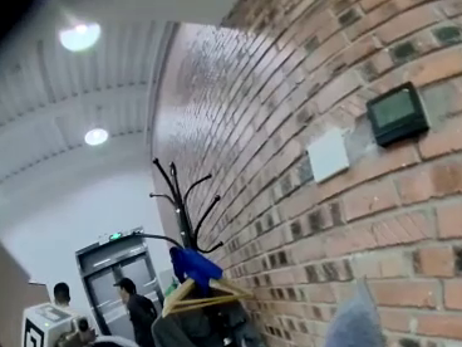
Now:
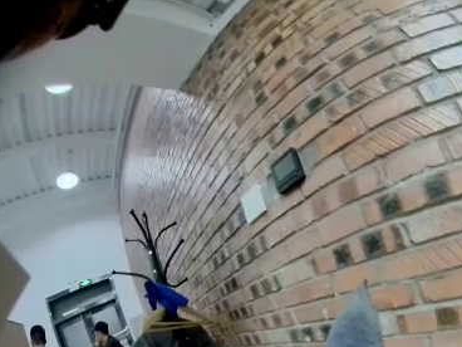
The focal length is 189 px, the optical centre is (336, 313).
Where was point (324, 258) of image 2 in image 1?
[436, 256]
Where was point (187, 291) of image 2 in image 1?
[220, 255]
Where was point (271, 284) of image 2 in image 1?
[339, 271]
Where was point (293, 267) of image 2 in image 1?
[379, 255]
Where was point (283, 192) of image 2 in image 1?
[383, 145]
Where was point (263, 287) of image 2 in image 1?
[324, 271]
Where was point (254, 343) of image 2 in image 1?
[298, 330]
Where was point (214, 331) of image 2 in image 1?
[249, 304]
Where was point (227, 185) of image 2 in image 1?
[286, 128]
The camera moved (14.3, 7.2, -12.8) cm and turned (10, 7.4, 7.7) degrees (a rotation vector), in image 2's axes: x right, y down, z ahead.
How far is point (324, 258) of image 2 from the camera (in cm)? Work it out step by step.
In image 1: (436, 256)
Lens distortion: too large to triangulate
Depth by eye ≈ 44.1 cm
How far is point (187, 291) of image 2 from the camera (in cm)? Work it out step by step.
In image 1: (220, 255)
Lens distortion: too large to triangulate
Depth by eye ≈ 103.1 cm
